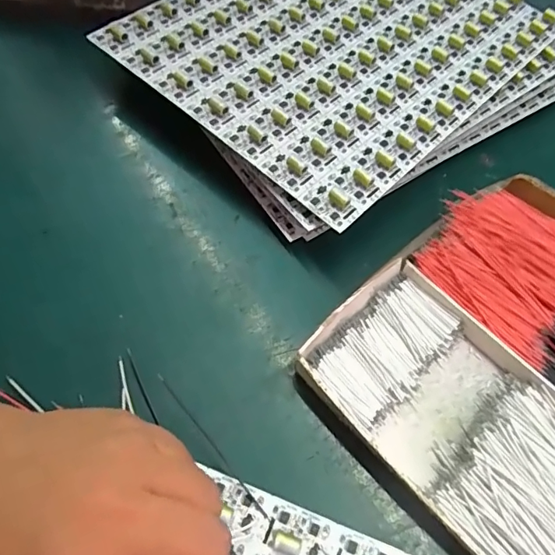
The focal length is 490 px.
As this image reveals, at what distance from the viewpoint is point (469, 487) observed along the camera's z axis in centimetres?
22.6

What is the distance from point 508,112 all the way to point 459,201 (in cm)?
11.0

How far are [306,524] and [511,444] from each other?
0.359ft

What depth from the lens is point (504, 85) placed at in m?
0.34

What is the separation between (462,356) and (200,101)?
232 millimetres

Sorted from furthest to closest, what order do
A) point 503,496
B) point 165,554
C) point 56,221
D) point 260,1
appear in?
1. point 260,1
2. point 56,221
3. point 503,496
4. point 165,554

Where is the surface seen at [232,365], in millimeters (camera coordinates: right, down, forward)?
(-25, 49, 275)

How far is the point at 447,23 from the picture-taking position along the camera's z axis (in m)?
0.37

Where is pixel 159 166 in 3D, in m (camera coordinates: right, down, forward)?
(-0.082, -0.079, 0.350)

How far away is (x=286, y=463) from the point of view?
252mm

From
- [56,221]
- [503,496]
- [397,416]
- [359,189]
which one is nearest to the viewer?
[503,496]

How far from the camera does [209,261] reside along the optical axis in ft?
1.02

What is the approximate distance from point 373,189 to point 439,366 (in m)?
0.11

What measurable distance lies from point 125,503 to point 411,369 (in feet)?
0.52

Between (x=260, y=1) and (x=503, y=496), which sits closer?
(x=503, y=496)

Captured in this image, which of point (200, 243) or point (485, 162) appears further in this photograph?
point (485, 162)

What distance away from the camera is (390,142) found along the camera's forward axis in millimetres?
309

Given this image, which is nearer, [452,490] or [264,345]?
[452,490]

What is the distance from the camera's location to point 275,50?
0.35 metres

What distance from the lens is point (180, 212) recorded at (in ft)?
1.08

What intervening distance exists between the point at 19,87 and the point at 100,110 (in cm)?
7.2

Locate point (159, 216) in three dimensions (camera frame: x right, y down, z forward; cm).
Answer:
(-7.6, -4.0, 32.6)

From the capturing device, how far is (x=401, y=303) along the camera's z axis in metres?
0.28
